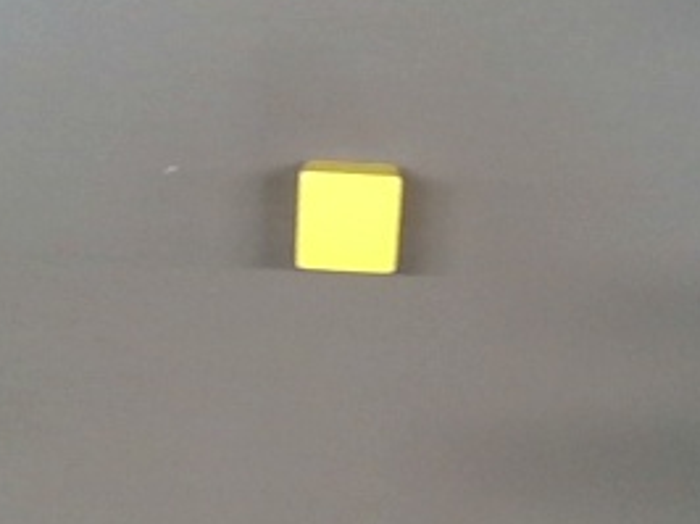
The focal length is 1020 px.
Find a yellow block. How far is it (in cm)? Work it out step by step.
Pixel: (343, 198)
Endpoints: (346, 269), (351, 164)
Size in pixels = √((351 − 346)² + (269 − 164)²) = 105 px
Real size ≈ 5.3 cm
Depth = focal length × real size / size in pixels = 1020 × 5.3 / 105 = 51.5 cm
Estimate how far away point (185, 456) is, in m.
0.600
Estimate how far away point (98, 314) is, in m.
0.582
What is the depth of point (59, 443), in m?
0.604
